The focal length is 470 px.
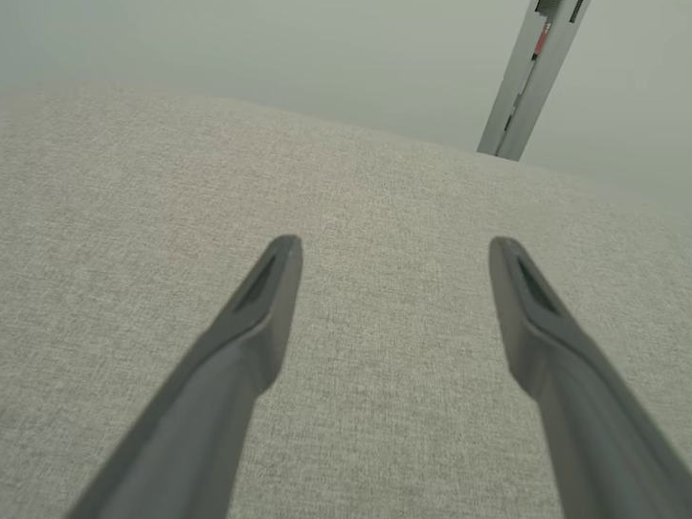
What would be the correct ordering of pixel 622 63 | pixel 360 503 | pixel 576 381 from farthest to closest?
pixel 622 63, pixel 360 503, pixel 576 381

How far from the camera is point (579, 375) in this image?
68 millimetres

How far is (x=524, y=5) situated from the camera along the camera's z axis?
603mm

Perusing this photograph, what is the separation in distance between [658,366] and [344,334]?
0.572 ft

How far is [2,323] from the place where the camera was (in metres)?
0.21

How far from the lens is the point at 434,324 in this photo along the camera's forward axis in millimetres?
244

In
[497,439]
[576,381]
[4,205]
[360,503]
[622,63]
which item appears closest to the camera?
[576,381]

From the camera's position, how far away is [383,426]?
0.655 ft

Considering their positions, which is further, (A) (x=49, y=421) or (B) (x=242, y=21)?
(B) (x=242, y=21)

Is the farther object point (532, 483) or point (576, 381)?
point (532, 483)

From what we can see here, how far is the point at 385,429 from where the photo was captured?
0.20 metres

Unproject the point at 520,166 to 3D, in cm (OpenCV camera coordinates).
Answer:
(16.9, -9.0, 43.0)

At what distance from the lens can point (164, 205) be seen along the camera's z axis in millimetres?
284

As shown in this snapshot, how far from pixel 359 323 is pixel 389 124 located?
54.8 centimetres

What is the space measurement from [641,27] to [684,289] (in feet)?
1.65

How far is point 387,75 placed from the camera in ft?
2.22

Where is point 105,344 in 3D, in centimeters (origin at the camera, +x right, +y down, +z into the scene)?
(-10.2, 3.6, 20.9)

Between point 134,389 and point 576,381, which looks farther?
point 134,389

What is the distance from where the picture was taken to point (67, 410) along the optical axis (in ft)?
0.61

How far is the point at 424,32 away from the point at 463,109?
0.13 metres

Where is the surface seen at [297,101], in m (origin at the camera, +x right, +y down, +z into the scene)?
(-0.073, -0.246, 0.710)

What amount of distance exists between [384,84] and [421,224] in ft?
1.47

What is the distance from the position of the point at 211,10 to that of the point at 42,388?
1.987 ft
